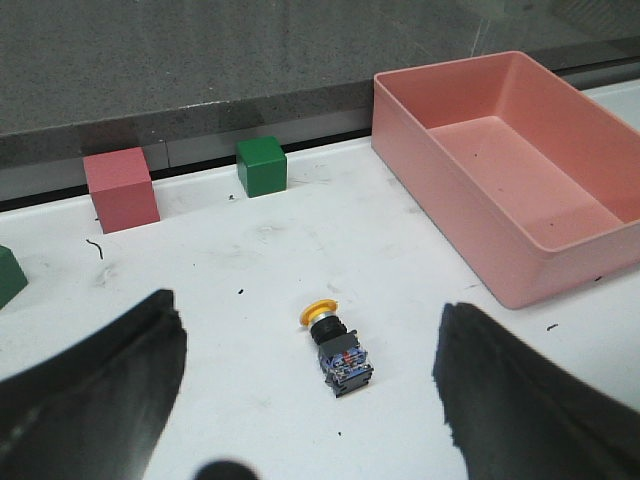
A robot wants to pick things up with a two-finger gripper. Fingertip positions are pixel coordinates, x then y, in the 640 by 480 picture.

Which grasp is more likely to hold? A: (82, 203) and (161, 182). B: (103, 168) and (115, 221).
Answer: A

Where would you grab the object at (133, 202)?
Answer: [[82, 199], [161, 182]]

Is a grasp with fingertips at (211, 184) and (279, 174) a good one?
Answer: No

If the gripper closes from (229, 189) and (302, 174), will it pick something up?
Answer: Yes

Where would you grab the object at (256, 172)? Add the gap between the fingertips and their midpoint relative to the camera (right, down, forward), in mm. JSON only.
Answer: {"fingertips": [[232, 177], [288, 165]], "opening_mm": 70, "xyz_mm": [-71, -56, 586]}

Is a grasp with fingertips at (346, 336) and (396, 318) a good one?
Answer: No

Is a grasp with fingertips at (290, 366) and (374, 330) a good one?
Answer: Yes

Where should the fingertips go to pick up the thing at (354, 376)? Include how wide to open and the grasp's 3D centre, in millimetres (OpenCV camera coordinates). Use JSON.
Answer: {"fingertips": [[304, 362], [365, 339]], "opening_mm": 60, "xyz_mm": [13, 118, 436]}

